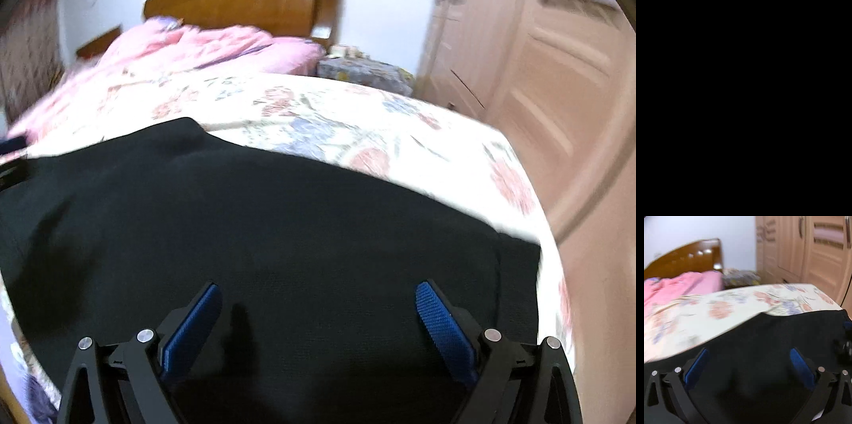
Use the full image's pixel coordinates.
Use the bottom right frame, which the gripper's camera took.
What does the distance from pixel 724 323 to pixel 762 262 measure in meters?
1.32

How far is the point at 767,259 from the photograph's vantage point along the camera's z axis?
112.4cm

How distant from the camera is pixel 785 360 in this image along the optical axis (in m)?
0.18

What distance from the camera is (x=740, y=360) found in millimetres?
190

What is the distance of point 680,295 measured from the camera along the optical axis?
2.274 ft

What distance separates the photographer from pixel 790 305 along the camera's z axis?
0.36 meters

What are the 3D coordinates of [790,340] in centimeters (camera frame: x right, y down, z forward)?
(10.0, 4.9, 21.4)

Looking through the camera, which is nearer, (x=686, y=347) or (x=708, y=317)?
(x=686, y=347)

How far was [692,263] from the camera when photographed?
1201mm

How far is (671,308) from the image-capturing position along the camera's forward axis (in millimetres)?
398

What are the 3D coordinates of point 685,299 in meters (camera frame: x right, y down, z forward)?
(-0.336, -0.113, 0.448)

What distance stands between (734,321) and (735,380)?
178mm

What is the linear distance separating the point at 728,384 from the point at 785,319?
21.7 centimetres

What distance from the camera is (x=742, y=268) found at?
1621 mm

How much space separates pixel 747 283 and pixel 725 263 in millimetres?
584

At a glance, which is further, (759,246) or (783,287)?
(759,246)

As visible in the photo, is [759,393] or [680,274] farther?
[680,274]
